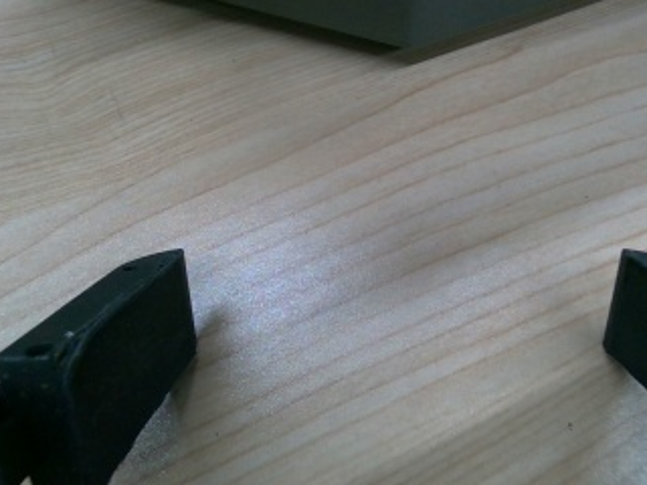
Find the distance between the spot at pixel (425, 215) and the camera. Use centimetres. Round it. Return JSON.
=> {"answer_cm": 14}
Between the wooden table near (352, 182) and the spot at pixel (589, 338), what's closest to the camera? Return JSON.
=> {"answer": "spot at pixel (589, 338)"}
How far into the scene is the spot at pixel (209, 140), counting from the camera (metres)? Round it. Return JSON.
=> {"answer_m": 0.16}
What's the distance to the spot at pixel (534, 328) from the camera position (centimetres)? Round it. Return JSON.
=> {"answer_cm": 12}
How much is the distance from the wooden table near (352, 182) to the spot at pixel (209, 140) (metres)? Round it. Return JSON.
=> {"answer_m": 0.05}
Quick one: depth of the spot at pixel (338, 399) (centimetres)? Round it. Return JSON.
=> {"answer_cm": 12}
